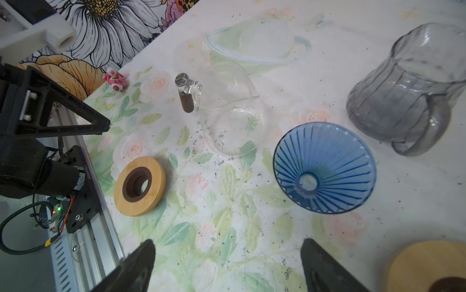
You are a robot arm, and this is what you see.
Prompt: Relative to my fingertips, how far to the side is the blue ribbed dripper at 325,168? (in centimetres)
Response: Right 13.1 cm.

Prompt: By how much should the gripper move forward to bring its tips level with the blue ribbed dripper at 325,168? (in centimetres)
Response: 12.2 cm.

